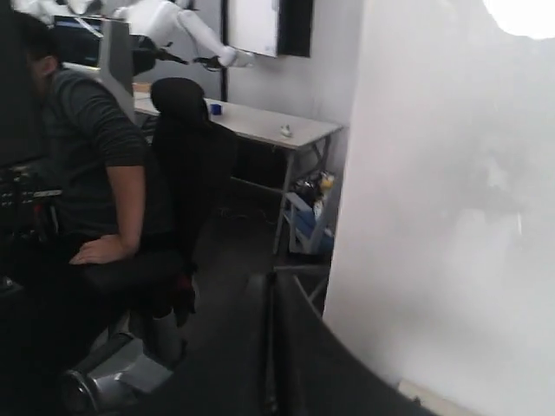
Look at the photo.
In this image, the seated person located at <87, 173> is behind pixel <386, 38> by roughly 46 centimeters.
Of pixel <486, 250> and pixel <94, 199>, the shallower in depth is pixel <486, 250>.
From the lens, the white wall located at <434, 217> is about 73 centimeters away.
